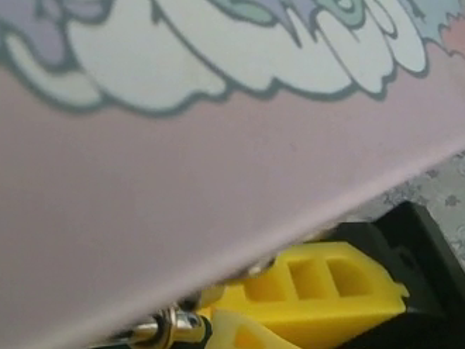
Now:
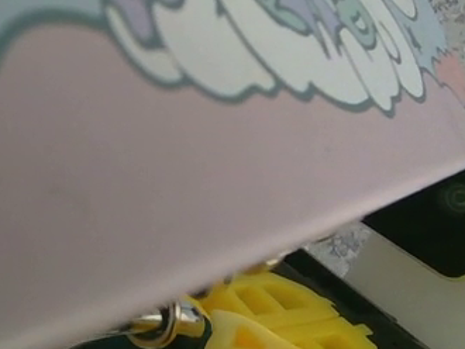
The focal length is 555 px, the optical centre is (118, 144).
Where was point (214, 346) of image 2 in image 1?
on the gripper
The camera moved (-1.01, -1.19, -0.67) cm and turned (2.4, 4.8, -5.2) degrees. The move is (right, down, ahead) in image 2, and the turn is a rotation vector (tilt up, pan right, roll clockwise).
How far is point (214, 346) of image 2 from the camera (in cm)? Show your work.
Same point in image 1: it moves with the camera, so can't triangulate
Depth ≈ 7.8 cm
